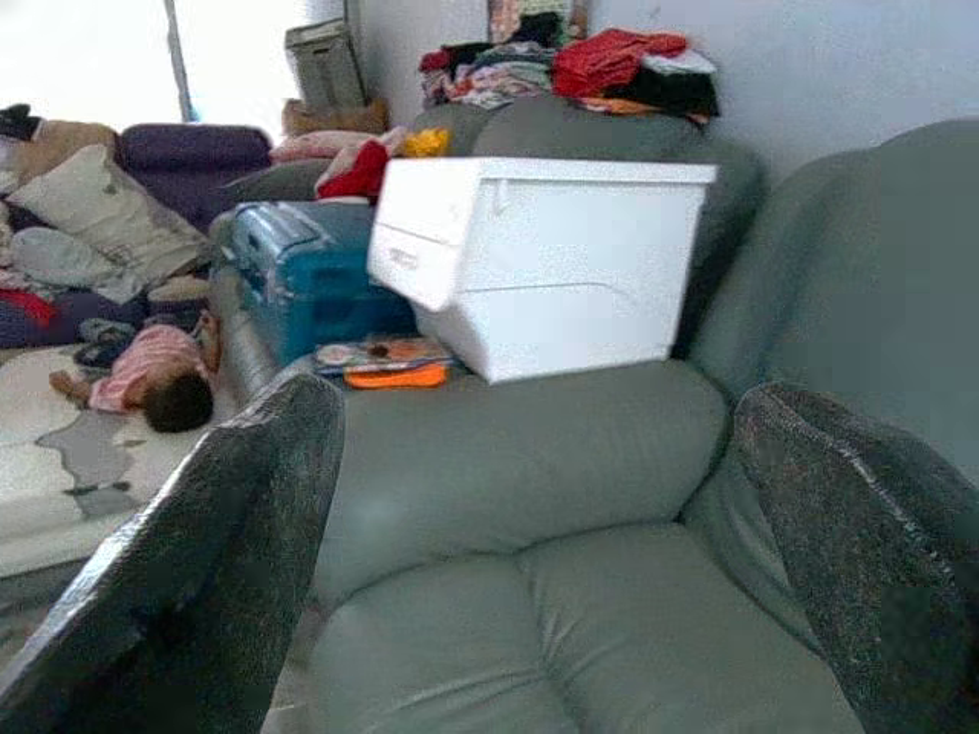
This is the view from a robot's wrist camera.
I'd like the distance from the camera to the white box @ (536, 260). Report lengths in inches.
The z-distance from the camera to the white box @ (536, 260) is 30.7 inches.
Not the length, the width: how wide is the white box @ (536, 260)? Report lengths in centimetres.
The white box @ (536, 260) is roughly 27.6 centimetres across.
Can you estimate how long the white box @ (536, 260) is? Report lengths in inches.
Along its longest axis, the white box @ (536, 260) measures 19.1 inches.
